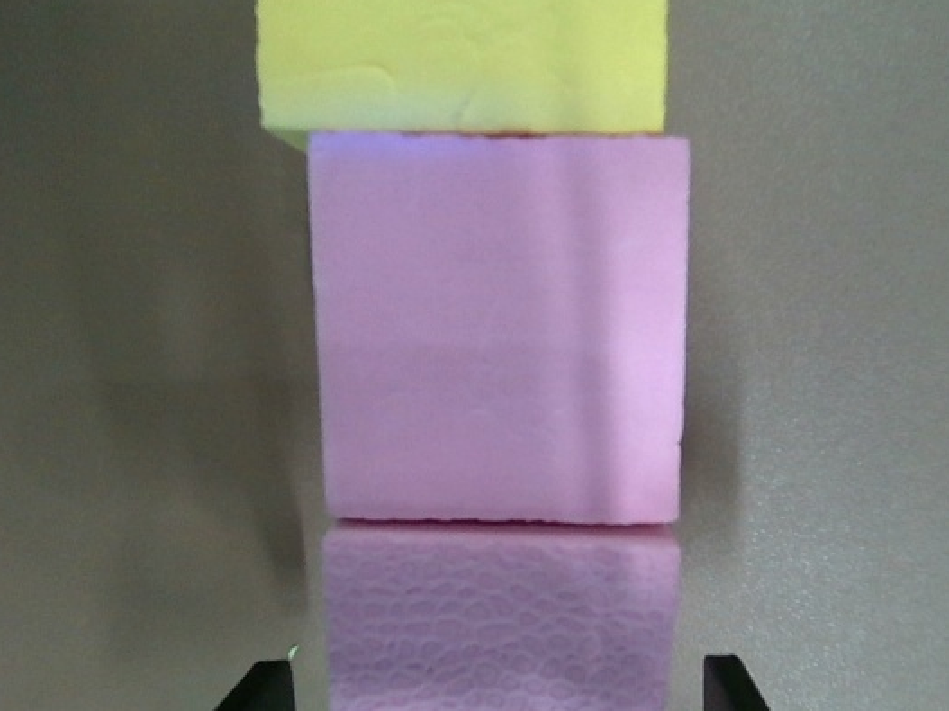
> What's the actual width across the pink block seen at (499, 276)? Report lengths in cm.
Approx. 6 centimeters.
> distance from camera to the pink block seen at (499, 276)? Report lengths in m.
Approx. 0.11 meters.
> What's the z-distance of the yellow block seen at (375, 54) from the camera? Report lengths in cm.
Approx. 10 centimeters.
